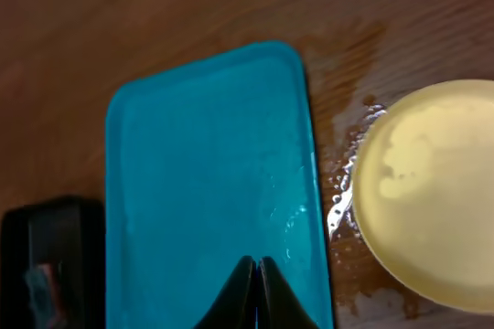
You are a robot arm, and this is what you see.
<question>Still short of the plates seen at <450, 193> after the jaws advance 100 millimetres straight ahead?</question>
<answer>Yes</answer>
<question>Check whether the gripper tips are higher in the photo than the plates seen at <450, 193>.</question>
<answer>No</answer>
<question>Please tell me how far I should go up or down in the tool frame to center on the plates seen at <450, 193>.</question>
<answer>Down: 64 millimetres</answer>
